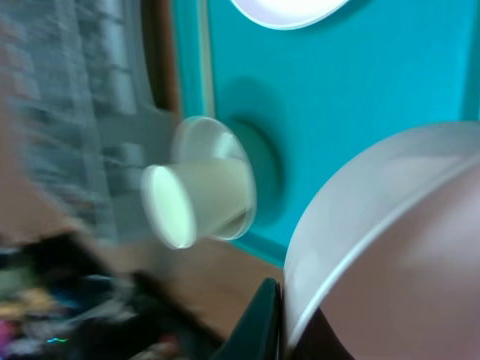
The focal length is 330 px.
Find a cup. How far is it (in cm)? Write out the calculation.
Location: (197, 193)
Edge pixels: (194, 162), (202, 236)
Size in the image = √((202 - 194)² + (236 - 162)²) = 74 px
Physical size ≈ 6.5 cm
Distance = focal length × physical size / size in the image = 330 × 6.5 / 74 = 29.0 cm
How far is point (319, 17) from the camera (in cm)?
22.3
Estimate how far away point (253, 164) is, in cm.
28.6
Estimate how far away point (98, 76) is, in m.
0.353
